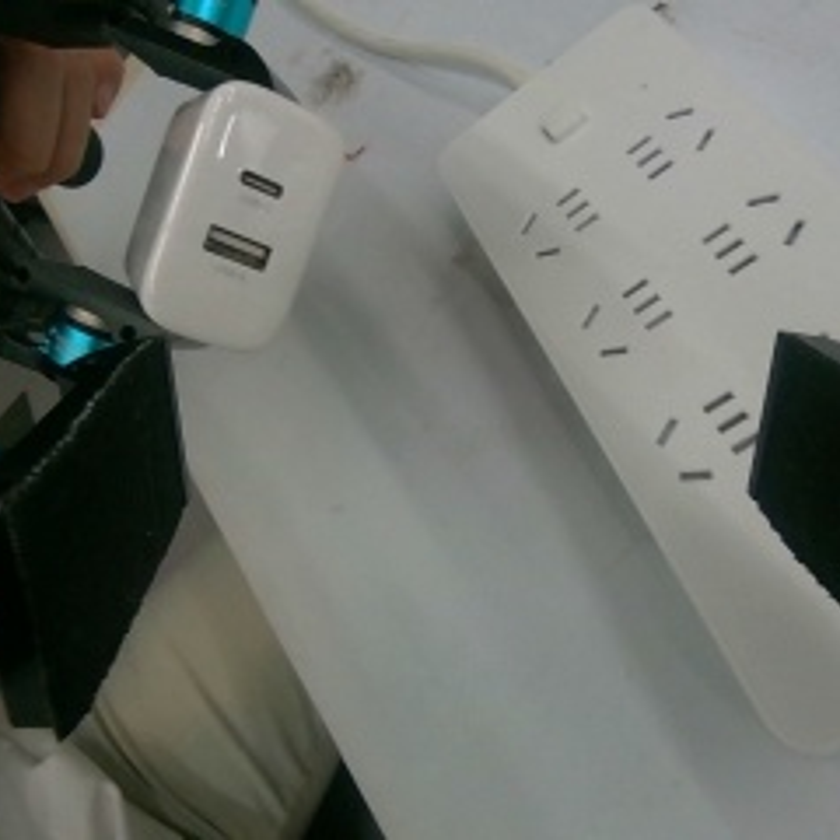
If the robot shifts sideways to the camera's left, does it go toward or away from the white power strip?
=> away from
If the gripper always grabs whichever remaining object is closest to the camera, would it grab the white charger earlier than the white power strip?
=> yes
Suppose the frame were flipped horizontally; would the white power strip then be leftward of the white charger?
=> yes
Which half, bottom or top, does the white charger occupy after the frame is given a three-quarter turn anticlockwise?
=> top
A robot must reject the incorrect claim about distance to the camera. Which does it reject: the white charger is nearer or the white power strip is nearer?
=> the white power strip is nearer
